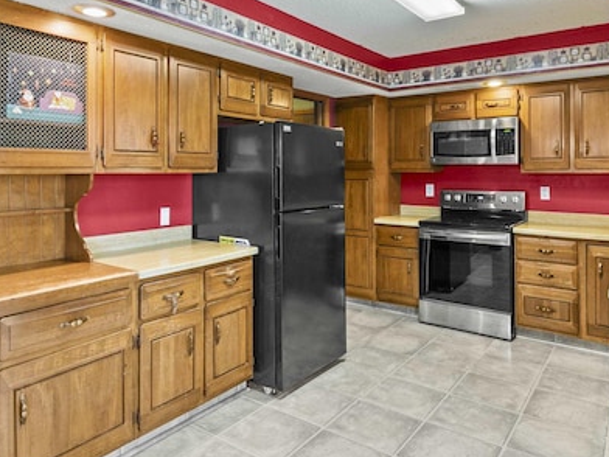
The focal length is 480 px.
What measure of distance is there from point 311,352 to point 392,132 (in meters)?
2.66

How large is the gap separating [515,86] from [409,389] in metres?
2.83

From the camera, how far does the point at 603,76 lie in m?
4.01

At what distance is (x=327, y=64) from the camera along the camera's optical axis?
3.69 meters

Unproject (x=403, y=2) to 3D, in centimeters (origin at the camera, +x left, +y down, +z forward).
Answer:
(-59, -136, 287)

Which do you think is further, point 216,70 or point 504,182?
point 504,182

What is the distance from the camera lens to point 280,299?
3.10 meters

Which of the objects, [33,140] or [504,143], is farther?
[504,143]

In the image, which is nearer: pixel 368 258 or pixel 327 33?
pixel 327 33

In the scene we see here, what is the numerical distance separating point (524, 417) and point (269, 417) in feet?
4.86

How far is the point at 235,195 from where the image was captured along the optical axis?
10.5 ft

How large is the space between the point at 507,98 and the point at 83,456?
4.22m

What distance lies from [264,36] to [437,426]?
2.55 metres

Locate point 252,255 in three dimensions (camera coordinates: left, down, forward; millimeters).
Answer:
(340, 171, 3099)

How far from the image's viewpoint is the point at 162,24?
2424 mm

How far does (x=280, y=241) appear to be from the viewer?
10.1 feet

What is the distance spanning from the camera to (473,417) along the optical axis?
9.57 feet

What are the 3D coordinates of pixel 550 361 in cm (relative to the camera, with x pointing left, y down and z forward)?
(-184, 99, 377)

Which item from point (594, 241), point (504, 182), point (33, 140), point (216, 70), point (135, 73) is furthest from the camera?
point (504, 182)

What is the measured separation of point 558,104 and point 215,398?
3.64 m

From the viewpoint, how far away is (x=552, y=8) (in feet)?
10.7

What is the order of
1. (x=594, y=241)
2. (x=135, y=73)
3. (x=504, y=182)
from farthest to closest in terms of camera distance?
(x=504, y=182), (x=594, y=241), (x=135, y=73)

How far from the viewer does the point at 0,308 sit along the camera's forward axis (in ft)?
6.11
